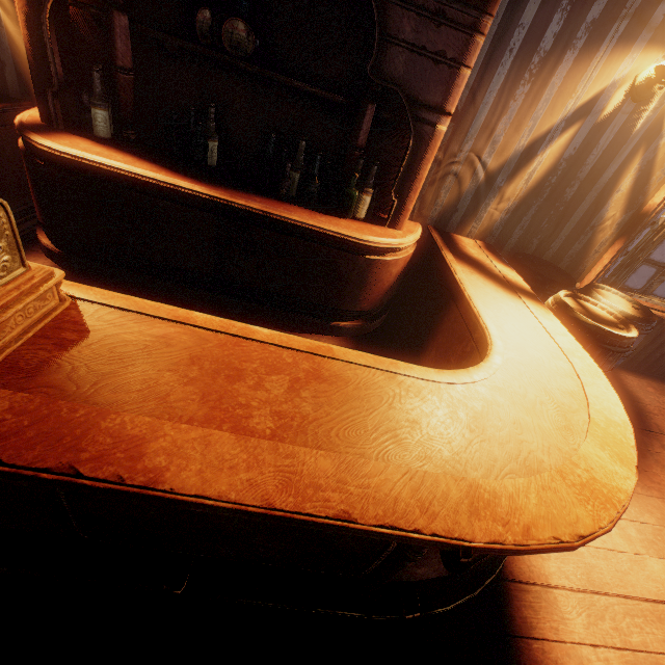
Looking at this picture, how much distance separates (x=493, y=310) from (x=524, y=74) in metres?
1.96

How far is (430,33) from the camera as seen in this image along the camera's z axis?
7.14 ft

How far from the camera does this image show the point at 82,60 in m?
2.59

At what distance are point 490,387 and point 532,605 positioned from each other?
1.29 m

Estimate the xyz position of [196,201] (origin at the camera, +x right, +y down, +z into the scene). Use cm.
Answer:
(-101, -98, 248)

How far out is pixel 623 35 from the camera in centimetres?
245

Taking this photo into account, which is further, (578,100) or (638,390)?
(638,390)

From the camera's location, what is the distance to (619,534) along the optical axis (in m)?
2.31

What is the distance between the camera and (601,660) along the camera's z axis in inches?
66.4

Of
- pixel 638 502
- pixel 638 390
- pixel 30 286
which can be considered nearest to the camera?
pixel 30 286

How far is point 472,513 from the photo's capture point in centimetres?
100

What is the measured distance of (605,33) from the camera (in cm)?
245

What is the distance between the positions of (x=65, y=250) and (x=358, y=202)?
247cm

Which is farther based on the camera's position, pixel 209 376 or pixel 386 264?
pixel 386 264

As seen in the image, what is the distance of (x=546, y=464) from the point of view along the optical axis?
1258 mm

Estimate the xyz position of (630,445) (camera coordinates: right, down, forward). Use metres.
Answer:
(1.33, 0.50, 1.48)

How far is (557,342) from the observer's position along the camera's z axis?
2086 mm

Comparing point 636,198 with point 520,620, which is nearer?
point 520,620

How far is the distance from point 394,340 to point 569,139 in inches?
90.4

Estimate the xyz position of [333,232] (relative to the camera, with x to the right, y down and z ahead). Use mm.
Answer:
(4, -774, 2566)

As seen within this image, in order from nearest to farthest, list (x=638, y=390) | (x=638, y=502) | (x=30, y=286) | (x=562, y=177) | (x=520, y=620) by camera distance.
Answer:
(x=30, y=286) < (x=520, y=620) < (x=638, y=502) < (x=562, y=177) < (x=638, y=390)

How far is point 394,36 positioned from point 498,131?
4.00ft

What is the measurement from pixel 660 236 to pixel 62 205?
535 centimetres
